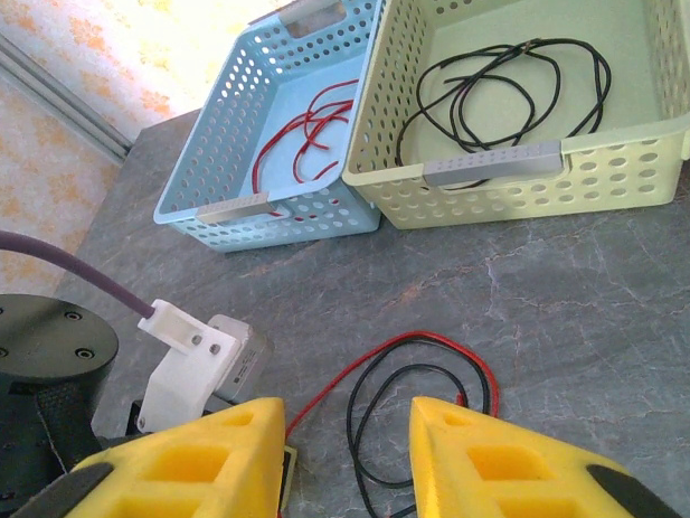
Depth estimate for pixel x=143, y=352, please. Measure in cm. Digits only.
45.4

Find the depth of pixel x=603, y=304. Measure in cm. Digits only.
26.5

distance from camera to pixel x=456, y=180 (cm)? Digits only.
27.1

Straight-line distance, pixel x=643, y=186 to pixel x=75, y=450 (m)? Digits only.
0.316

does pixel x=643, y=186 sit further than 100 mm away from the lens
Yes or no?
yes

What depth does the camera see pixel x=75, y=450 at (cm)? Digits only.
16.1

